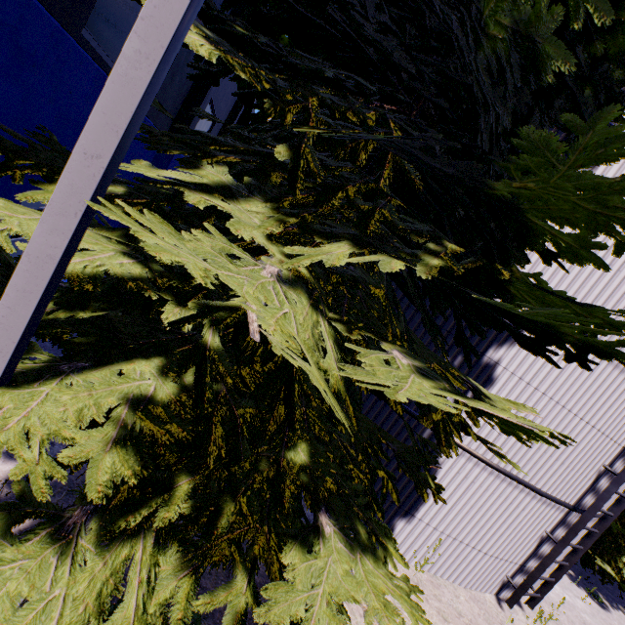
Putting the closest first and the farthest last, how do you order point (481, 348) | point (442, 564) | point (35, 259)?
point (35, 259) < point (481, 348) < point (442, 564)

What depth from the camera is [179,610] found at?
2.75 metres

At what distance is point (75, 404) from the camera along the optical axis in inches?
91.7

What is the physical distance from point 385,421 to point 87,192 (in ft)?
20.0

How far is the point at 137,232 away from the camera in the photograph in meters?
1.30

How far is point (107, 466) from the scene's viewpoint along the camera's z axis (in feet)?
7.09

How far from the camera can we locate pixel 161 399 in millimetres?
2869

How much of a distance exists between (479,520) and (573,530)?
2.10 m

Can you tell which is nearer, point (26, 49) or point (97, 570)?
point (97, 570)

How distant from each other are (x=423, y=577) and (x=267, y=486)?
198 inches

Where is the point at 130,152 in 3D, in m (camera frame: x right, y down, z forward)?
(-5.15, -4.52, 8.84)

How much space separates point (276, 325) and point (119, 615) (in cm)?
286

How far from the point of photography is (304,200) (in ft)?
11.1

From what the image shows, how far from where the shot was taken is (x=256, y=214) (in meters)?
2.91

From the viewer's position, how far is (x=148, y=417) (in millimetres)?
2648

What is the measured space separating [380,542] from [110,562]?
2.47 meters

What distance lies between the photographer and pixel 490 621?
6.55 m

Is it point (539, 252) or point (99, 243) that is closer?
point (99, 243)

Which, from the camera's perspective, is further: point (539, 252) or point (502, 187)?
point (539, 252)

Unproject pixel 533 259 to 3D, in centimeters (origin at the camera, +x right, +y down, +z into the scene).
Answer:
(409, -98, 577)

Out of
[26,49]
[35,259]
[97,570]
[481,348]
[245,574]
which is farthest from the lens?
[481,348]

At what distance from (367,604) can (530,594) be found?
7799 millimetres

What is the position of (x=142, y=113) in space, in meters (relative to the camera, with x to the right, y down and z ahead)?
(-1.03, -1.20, 1.88)
